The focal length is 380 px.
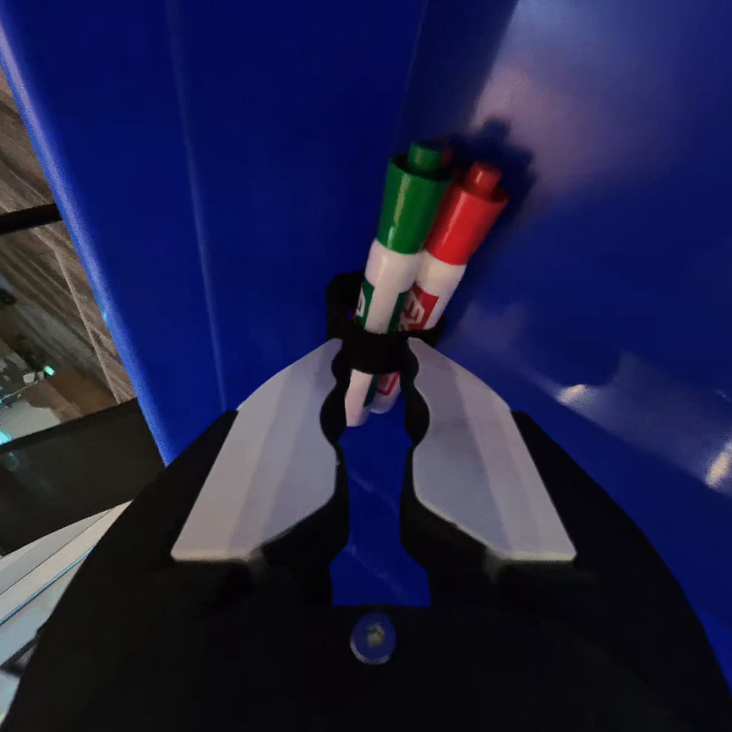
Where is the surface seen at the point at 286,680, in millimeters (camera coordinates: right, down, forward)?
(-9, 37, 44)

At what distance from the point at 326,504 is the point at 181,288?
0.232ft

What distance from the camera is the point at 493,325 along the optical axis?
14.7 centimetres

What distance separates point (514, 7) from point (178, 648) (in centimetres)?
15.0

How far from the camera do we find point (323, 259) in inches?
5.42

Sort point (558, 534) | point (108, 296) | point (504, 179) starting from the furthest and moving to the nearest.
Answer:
point (504, 179), point (108, 296), point (558, 534)

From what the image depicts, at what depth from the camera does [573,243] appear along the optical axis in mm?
117

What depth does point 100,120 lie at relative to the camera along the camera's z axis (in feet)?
0.230

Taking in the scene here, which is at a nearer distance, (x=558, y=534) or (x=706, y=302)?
(x=558, y=534)

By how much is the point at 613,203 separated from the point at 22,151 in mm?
2787

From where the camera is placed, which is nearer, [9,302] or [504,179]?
[504,179]

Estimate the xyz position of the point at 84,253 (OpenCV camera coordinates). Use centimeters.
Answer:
(-6.0, -2.4, 8.3)

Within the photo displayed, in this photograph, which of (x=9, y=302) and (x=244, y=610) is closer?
(x=244, y=610)

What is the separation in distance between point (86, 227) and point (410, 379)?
87mm

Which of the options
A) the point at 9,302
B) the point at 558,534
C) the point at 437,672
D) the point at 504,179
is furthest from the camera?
the point at 9,302

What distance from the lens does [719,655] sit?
0.507 feet

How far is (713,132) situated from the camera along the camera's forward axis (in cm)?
8.8

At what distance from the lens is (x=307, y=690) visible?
43 millimetres

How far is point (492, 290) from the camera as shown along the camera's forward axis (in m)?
0.140

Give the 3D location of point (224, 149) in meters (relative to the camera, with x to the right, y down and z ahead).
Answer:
(-0.032, -0.050, 0.089)

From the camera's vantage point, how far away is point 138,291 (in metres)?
0.095

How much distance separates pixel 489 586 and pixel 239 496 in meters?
0.047

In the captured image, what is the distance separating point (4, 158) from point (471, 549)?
10.213 feet
